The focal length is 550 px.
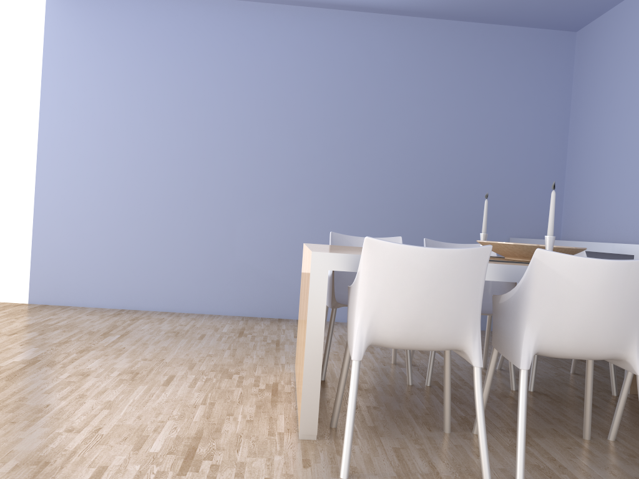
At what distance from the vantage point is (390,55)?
480cm

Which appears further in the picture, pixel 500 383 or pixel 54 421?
pixel 500 383

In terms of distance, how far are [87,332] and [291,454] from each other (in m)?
2.30

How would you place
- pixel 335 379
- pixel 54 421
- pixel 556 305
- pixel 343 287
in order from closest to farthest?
pixel 556 305
pixel 54 421
pixel 335 379
pixel 343 287

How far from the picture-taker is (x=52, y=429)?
2040 millimetres

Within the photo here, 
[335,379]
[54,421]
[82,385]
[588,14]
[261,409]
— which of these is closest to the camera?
[54,421]

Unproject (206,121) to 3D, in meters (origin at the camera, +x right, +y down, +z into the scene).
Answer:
(-0.97, -1.00, 4.72)

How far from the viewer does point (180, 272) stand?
4741 millimetres

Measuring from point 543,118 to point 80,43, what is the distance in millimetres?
4040

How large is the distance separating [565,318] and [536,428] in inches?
30.0

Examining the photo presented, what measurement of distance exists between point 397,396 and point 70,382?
5.17 feet

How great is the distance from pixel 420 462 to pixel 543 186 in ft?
11.8

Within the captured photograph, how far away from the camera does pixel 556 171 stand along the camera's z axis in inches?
194

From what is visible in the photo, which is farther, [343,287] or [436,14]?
[436,14]

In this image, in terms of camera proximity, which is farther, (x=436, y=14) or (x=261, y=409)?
(x=436, y=14)

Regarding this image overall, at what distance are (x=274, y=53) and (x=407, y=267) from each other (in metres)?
3.44

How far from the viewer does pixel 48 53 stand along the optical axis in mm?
4634

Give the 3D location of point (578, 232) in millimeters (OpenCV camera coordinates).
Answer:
(2171, -60, 4633)

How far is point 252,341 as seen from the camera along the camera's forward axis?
380 cm

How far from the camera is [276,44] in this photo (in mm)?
4744

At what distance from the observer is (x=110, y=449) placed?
190 centimetres

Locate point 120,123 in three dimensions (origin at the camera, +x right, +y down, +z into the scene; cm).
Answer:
(-169, -98, 468)

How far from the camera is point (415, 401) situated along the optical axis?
2.69 m
